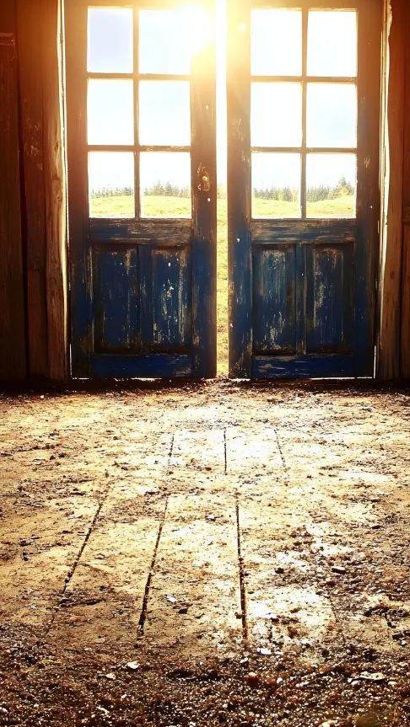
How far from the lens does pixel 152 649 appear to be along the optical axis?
1432mm

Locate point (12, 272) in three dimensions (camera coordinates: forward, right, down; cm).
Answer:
(417, -99, -47)

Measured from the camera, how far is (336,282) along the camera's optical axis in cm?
431

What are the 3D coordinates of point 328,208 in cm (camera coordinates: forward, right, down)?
(429, 66, -83)

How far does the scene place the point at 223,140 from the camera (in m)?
10.1

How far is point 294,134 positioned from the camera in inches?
167

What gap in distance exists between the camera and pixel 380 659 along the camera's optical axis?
1389 millimetres

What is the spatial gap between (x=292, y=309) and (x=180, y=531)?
2.45 meters

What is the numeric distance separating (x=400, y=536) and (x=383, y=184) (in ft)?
8.74

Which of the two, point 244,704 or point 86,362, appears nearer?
point 244,704

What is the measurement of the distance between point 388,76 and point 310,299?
1198 millimetres

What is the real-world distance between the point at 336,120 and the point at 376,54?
383 mm

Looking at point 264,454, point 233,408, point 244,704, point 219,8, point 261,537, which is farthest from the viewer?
point 219,8

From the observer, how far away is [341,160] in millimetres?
4277

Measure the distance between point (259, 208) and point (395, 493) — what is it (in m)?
2.28

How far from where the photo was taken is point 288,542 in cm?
195

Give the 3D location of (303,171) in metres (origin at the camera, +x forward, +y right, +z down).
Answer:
(4.25, 0.52, -1.01)

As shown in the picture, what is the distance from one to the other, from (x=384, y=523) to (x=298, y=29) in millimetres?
2977

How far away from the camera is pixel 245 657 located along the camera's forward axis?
4.58 ft

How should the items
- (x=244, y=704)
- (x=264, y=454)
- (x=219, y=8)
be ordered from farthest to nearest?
(x=219, y=8) > (x=264, y=454) > (x=244, y=704)

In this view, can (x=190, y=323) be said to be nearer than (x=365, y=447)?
No

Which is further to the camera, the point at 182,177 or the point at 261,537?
the point at 182,177

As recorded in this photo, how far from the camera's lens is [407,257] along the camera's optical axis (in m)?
4.19
